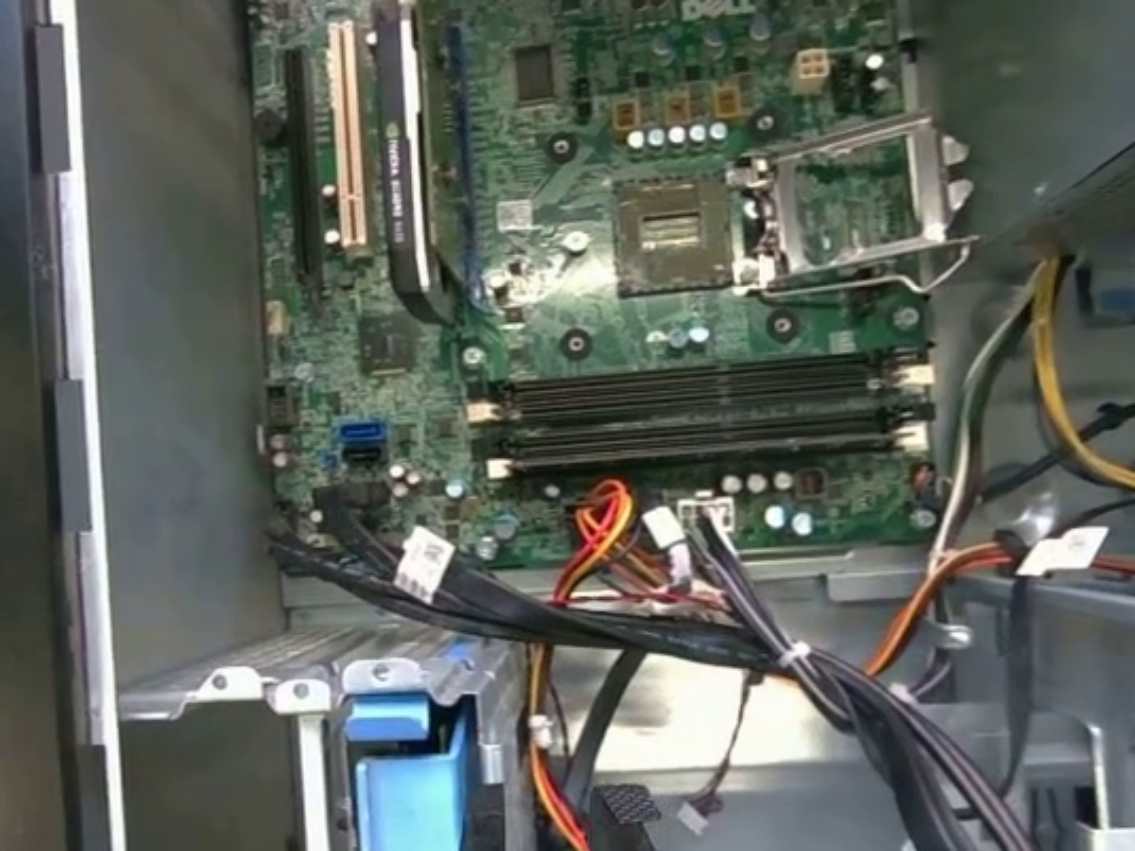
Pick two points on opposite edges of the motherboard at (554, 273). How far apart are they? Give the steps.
Real size ≈ 23.4 cm
Edges: (263, 275), (902, 271)
Size in the image = √((902 − 263)² + (275 − 271)²) = 639 px
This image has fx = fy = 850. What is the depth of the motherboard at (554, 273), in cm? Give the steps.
Distance from the camera = focal length × real size / size in the image = 850 × 23.4 / 639 = 31.1 cm
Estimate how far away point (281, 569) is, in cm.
32.7
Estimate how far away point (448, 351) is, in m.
0.318
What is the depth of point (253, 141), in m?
0.330
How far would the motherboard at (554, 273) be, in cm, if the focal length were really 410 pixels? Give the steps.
Distance from the camera = focal length × real size / size in the image = 410 × 23.4 / 639 = 15.0 cm
